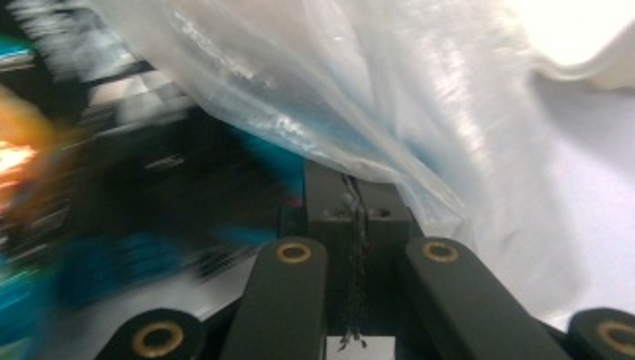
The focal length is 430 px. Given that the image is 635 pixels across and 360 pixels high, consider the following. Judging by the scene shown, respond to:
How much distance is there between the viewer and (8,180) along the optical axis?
0.346ft

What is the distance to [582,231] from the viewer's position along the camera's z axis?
179 mm

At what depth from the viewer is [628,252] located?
175 mm

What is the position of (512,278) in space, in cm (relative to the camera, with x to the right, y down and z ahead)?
(7.7, 3.9, 17.3)

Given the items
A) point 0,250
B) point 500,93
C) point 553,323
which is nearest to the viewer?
point 0,250

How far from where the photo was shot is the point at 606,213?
0.596ft

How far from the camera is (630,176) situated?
0.188m

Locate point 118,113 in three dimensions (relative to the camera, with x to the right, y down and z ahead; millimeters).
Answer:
(-49, -16, 102)

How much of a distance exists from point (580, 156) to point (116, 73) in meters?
0.189

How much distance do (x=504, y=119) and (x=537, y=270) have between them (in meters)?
0.067

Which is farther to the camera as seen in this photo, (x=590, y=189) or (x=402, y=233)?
(x=590, y=189)

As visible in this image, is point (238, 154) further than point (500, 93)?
No

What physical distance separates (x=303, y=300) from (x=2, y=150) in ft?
0.311

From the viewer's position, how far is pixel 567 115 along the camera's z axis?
0.654 feet

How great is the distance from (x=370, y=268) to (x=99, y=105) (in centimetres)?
8.7

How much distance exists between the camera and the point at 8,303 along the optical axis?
0.341 ft

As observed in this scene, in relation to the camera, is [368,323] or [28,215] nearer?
[368,323]

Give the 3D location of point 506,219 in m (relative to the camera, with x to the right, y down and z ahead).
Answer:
(0.078, 0.016, 0.181)

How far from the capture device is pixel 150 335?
5.7cm

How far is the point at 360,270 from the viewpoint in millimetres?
78

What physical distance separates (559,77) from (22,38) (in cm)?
19.4

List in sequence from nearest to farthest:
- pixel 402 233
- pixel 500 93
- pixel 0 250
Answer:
pixel 402 233
pixel 0 250
pixel 500 93

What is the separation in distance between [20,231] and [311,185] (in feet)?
0.254
